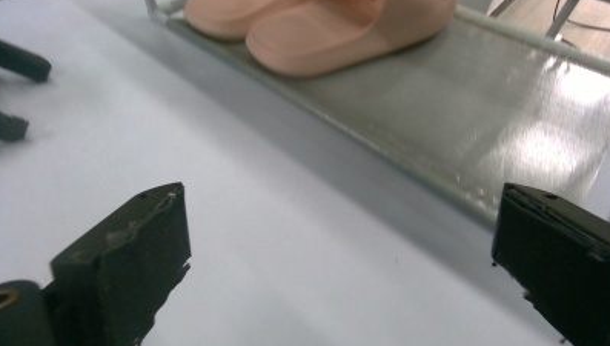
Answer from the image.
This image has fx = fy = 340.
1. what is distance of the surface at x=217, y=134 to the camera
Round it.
Somewhere near 28 cm.
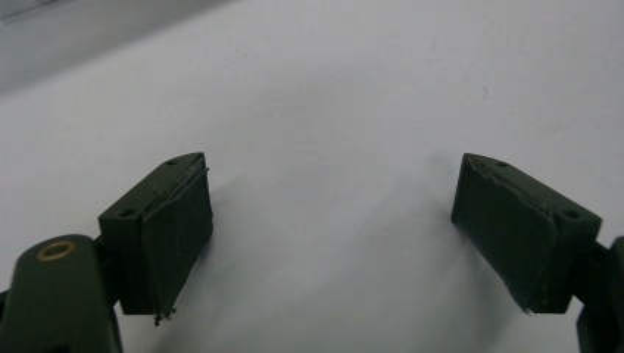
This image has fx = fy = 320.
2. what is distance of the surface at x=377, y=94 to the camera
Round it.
Somewhere near 13 cm.
